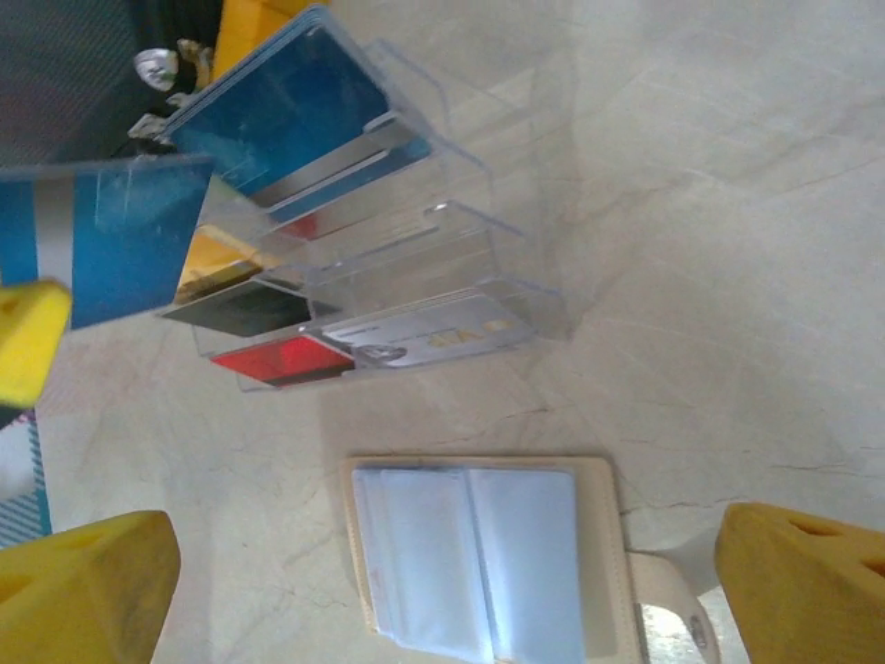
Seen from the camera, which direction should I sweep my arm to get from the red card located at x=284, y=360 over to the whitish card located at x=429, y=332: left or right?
Right.
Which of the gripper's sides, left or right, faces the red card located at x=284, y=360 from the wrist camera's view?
Left.
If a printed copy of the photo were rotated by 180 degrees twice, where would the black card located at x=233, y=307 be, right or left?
Left.
